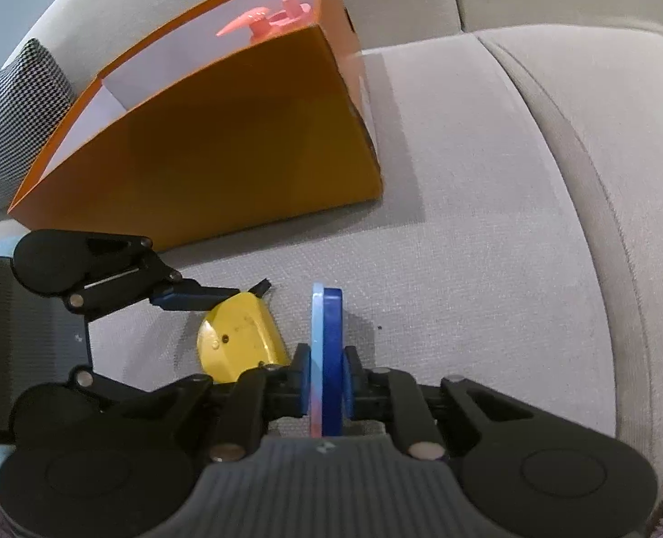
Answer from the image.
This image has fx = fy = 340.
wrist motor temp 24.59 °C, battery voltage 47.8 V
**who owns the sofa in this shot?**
Can't tell from the photo

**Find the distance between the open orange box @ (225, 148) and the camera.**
0.173 m

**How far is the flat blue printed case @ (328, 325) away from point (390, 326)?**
0.052 m

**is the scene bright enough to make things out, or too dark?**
Bright enough, with soft shadows

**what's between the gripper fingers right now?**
A thin, flat blue object

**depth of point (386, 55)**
0.288 m

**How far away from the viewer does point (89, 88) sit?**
0.285 m

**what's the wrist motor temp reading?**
The wrist motor temp is 24.59 °C.

